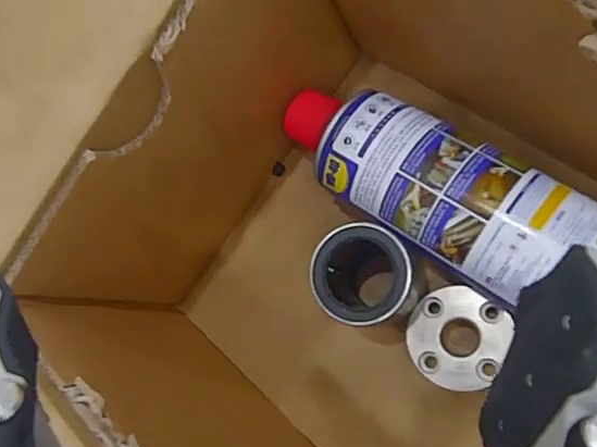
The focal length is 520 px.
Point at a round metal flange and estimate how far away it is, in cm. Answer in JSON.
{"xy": [455, 307], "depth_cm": 28.0}
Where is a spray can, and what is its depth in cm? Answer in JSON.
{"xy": [498, 223], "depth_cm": 23.7}
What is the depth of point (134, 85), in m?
0.228
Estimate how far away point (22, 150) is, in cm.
23.2
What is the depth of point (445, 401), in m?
0.296
